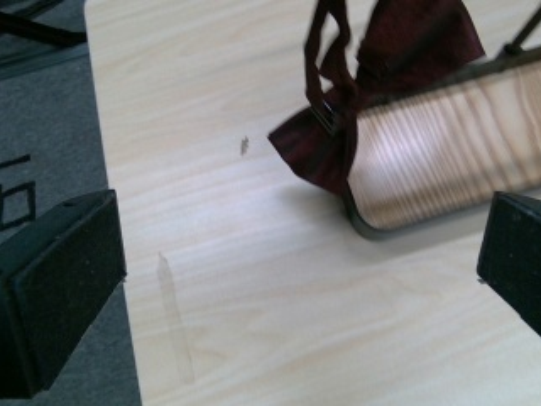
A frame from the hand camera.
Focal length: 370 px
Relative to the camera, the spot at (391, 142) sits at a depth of 26.7 cm.
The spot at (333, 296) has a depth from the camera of 24.5 cm.
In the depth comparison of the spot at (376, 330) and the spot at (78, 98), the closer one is the spot at (376, 330).
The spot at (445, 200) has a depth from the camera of 24.9 cm.
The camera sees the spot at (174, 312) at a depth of 25.3 cm.
